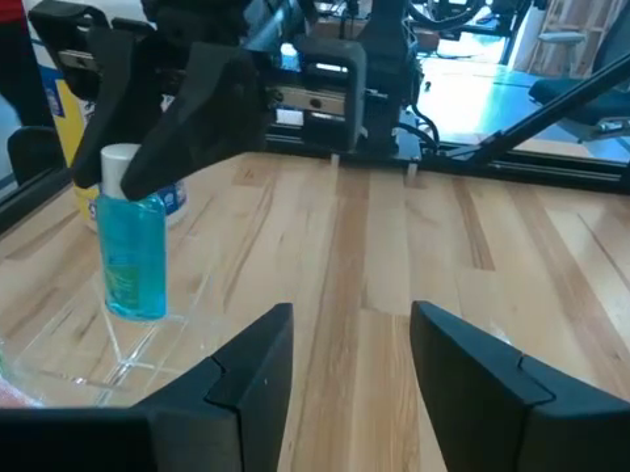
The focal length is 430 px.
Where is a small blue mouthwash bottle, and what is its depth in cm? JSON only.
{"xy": [134, 236], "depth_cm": 20.0}
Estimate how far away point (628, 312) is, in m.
0.384
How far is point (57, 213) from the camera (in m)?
0.458
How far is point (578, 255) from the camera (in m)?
0.456
